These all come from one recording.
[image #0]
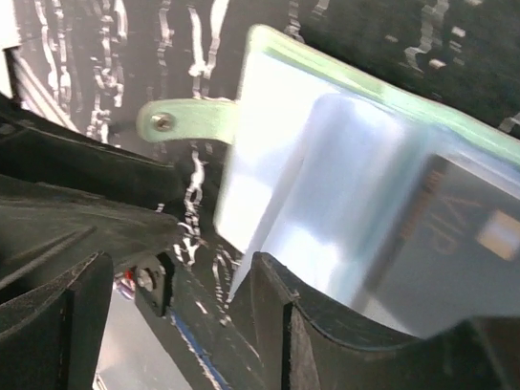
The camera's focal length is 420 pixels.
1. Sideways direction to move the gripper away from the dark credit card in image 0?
left
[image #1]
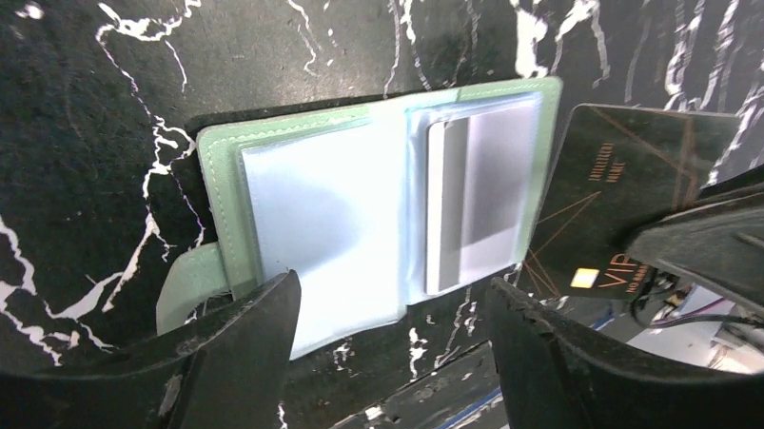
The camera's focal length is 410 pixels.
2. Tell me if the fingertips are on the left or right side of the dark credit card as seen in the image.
left
